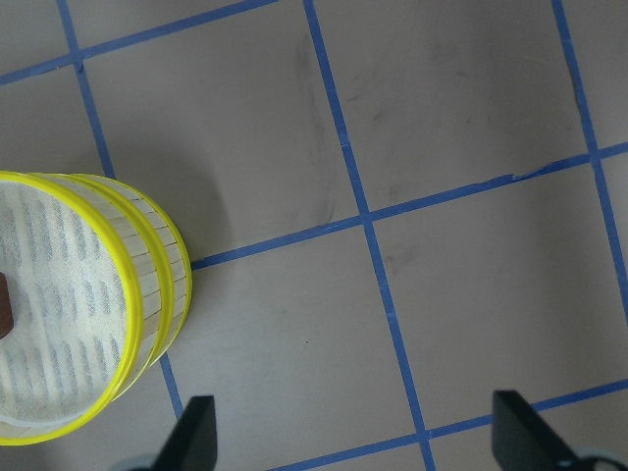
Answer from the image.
Determine whether point (541, 327) is positioned at a distance of less than 30 cm from the camera.
=> no
Point (383, 431) — depth (centimetres)?
=> 48.1 cm
Determine whether point (153, 411) is located at a distance greater than 20 cm from the camera.
=> yes
Estimate the camera's range to point (56, 355). Report lengths in centimetres.
=> 39.0 cm
Estimate how far from the lens point (206, 190) is. Report lengths in centimetres.
=> 46.5 cm
Estimate the distance that separates point (383, 431) and point (56, 355). Report lengths in centimetres.
=> 32.6 cm
Work out how far point (156, 167) is from the camera's viewpoint. Report lengths in centimetres.
=> 46.5 cm
Can you tell how far point (471, 295) is from the camera (centimetres)?
=> 46.7 cm
